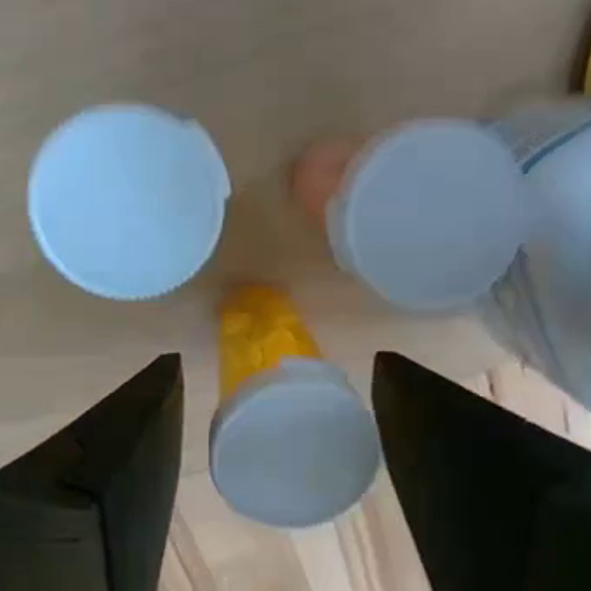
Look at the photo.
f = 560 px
The distance between the lens and the white cap at [127, 172] is 7cm.
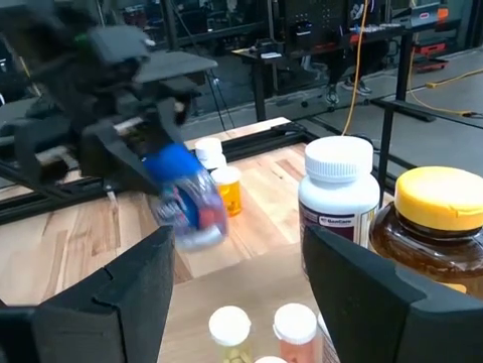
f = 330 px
The distance between the lens and the white bottle at [340, 187] is 24cm.
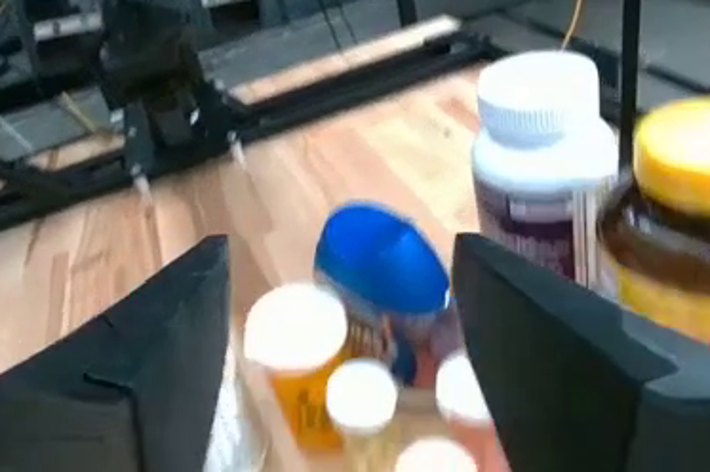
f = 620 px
The distance between the lens and the white cap at [360, 396] is 23cm.
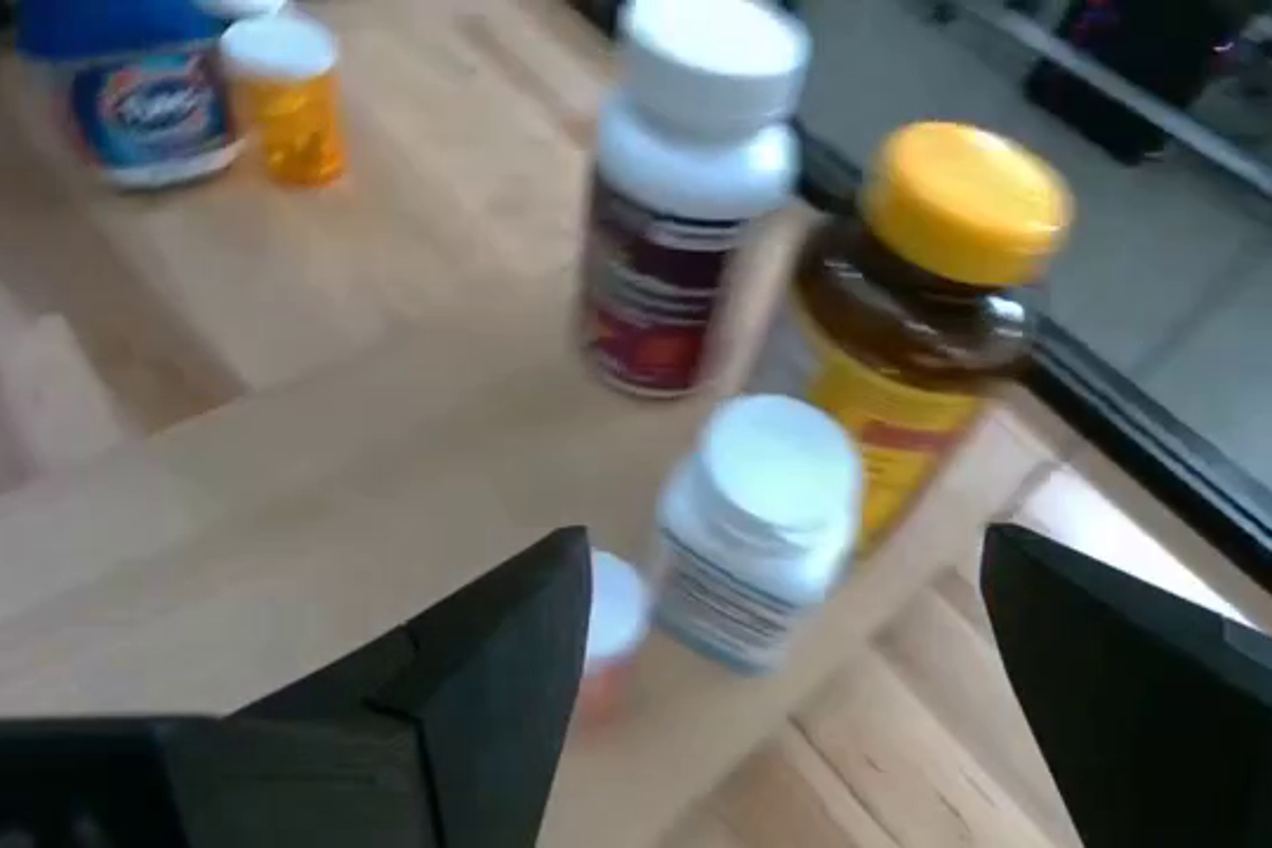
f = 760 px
The distance between the lens and the small white bottle at [762, 498] is 18cm.
